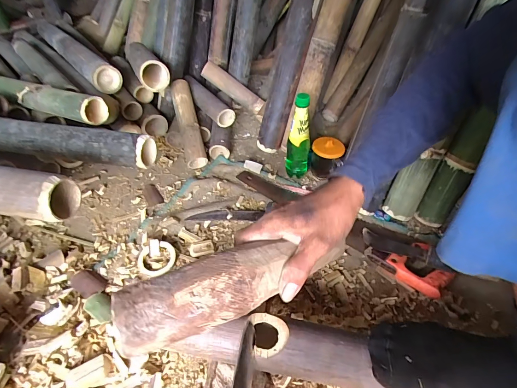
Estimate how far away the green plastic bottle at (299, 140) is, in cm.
73.2
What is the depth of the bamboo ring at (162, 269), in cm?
59.0
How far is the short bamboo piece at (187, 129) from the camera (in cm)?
84.0
